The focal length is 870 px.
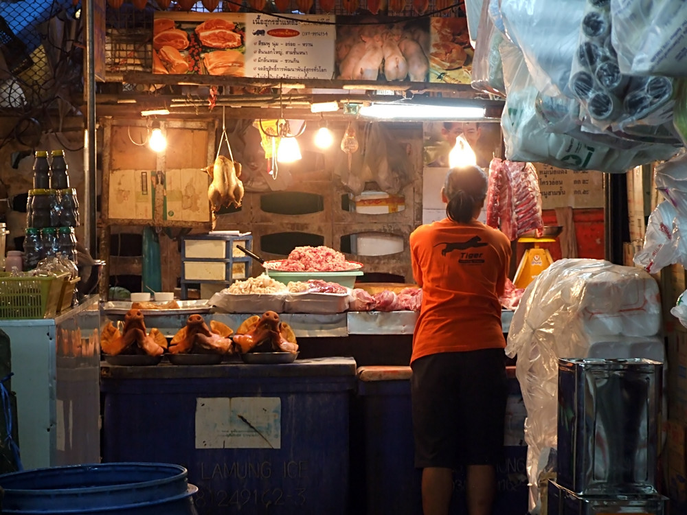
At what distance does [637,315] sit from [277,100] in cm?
571

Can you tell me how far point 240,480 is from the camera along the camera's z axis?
227 inches

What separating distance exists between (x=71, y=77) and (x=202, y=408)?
569 cm

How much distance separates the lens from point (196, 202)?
10.0 meters

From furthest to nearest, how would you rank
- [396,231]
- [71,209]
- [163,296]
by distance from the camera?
[396,231], [163,296], [71,209]

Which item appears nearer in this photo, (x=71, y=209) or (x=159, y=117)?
(x=71, y=209)

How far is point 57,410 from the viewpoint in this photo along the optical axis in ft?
11.6

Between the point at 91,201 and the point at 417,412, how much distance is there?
8.00 feet

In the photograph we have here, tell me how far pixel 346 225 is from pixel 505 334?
565 centimetres

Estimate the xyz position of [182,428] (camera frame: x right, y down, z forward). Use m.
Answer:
(-1.07, 1.14, 5.79)

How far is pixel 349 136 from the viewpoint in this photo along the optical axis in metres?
9.33

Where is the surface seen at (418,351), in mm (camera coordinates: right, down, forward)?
(470, 590, 5457)

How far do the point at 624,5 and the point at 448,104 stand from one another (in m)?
5.88

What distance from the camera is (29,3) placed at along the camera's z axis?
389 inches

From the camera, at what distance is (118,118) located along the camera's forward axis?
32.6ft

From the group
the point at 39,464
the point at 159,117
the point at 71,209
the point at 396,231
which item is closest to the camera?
the point at 39,464

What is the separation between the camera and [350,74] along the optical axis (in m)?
8.59

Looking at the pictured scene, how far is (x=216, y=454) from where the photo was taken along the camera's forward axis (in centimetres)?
576

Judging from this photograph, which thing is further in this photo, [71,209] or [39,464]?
[71,209]

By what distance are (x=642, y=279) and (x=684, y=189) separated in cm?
201

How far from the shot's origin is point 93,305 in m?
4.57

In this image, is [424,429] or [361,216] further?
[361,216]

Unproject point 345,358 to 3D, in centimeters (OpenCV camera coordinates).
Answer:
(1, 71, 620)
